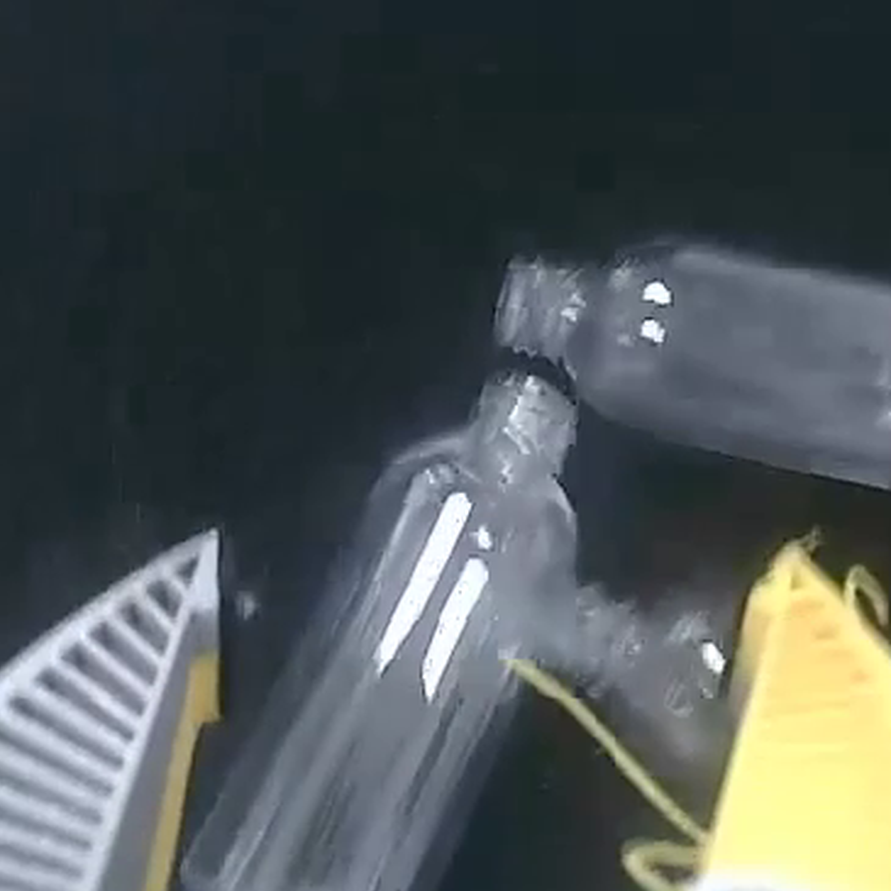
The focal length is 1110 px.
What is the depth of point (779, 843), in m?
0.089
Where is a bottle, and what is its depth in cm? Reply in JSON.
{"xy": [323, 845], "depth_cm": 18.8}
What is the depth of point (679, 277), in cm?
19.9
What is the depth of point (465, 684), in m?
0.191
